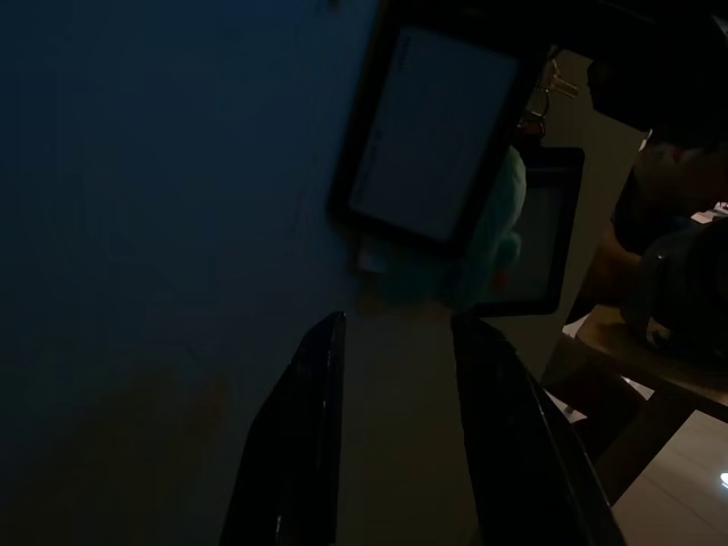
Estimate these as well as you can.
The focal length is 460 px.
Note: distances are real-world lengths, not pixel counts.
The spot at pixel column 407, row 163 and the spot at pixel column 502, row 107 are 5 centimeters apart.
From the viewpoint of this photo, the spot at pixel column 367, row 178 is 21 centimeters away.
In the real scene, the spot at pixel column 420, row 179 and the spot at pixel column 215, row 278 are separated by 10 centimeters, point to point.
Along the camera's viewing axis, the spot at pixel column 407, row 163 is 21 centimeters out.
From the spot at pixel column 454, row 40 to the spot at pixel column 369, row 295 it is 13 centimeters.
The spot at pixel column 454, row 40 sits 19 centimeters from the camera.
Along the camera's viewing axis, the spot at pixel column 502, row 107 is 20 centimeters out.
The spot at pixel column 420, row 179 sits 21 centimeters from the camera.
